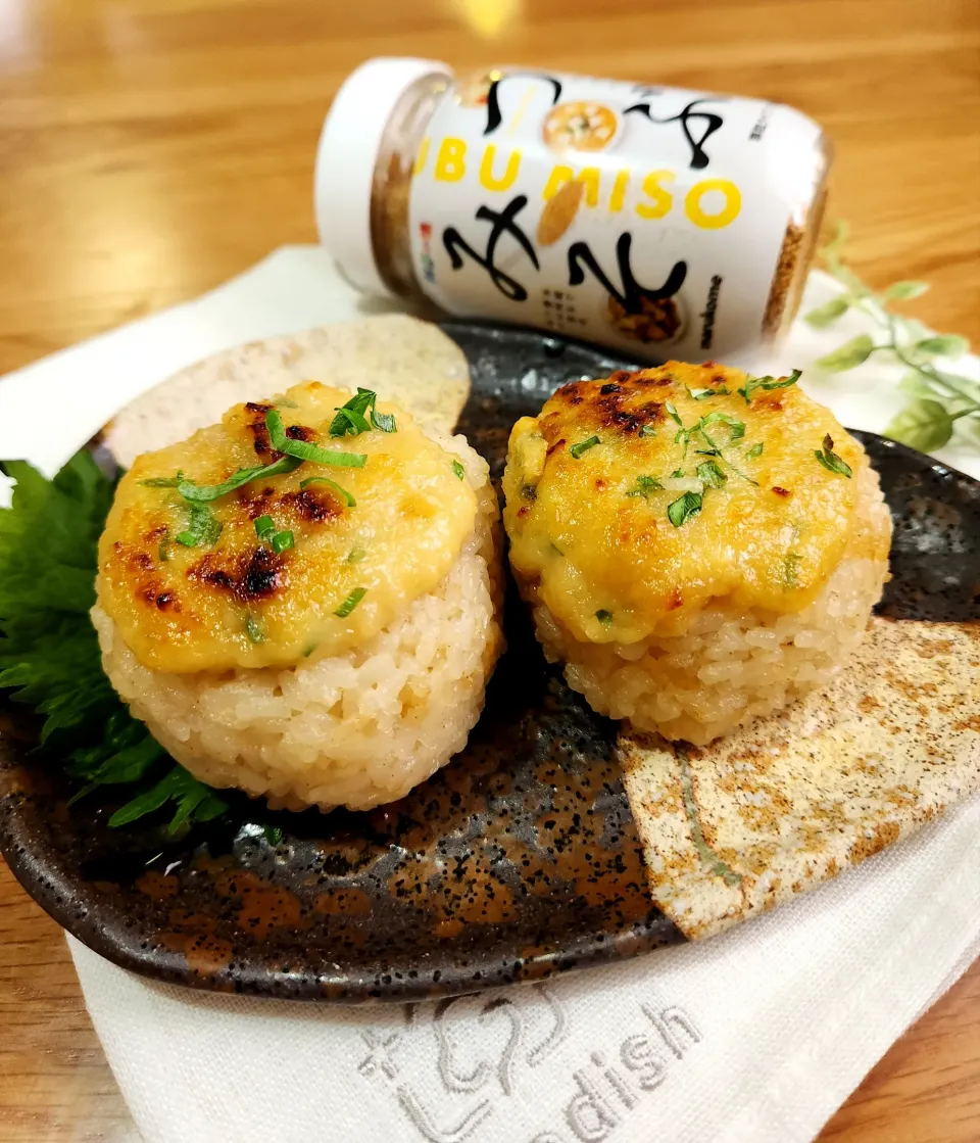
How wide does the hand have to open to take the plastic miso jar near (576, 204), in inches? 2.1 in.
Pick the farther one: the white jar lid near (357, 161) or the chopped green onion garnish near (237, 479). The white jar lid.
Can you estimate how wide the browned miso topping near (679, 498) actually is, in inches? 2.3 in.
